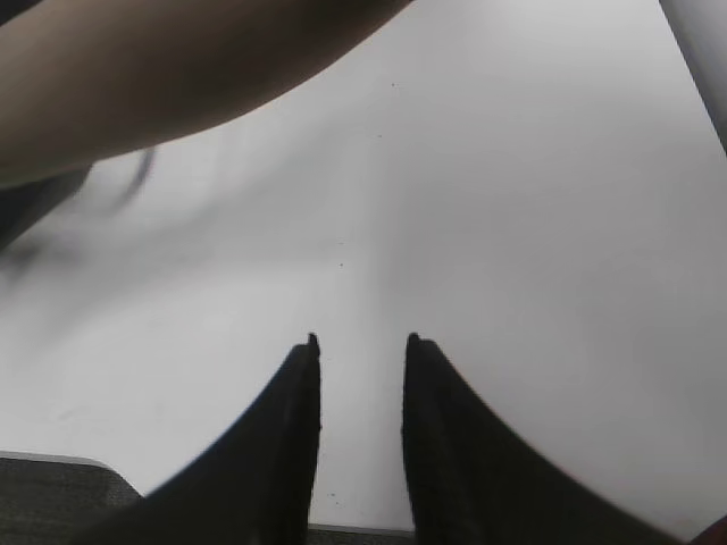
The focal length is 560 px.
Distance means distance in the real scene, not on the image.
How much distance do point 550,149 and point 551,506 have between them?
0.45 metres

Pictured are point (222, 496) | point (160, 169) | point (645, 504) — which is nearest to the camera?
point (222, 496)

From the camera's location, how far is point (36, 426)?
0.34 metres

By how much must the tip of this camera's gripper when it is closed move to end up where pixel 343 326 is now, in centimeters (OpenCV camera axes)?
(-1.4, 2.5, 25.6)

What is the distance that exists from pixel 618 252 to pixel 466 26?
30.0 centimetres

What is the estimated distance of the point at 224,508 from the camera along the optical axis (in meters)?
0.06

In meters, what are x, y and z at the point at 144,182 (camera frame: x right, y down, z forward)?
(-0.178, -0.056, 0.450)

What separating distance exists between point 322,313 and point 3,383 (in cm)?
20.2

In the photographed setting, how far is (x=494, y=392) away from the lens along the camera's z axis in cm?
35.1

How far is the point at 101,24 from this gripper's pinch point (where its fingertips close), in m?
0.17

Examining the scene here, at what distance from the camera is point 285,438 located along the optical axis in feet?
0.26

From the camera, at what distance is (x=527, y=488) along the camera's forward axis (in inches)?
2.70

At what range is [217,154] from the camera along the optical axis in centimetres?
47.0

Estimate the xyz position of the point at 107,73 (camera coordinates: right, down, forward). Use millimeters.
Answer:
(-98, -68, 213)

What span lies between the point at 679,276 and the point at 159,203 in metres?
0.39

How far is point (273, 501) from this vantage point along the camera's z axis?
2.60 inches

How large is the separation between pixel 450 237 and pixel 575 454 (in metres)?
0.17

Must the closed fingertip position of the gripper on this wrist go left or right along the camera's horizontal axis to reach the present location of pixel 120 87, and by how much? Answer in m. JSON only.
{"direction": "left", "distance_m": 0.093}

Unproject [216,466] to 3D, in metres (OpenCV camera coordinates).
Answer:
(-0.020, 0.028, 0.074)

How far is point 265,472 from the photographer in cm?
7.2

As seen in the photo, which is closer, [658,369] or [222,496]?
[222,496]

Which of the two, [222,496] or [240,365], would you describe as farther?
[240,365]

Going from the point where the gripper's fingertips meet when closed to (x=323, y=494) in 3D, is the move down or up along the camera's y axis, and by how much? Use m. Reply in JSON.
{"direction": "down", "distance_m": 0.111}

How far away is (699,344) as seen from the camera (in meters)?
0.37

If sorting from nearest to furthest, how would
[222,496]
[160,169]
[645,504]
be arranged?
[222,496]
[645,504]
[160,169]

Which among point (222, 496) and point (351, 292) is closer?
point (222, 496)

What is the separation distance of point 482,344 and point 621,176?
202 millimetres
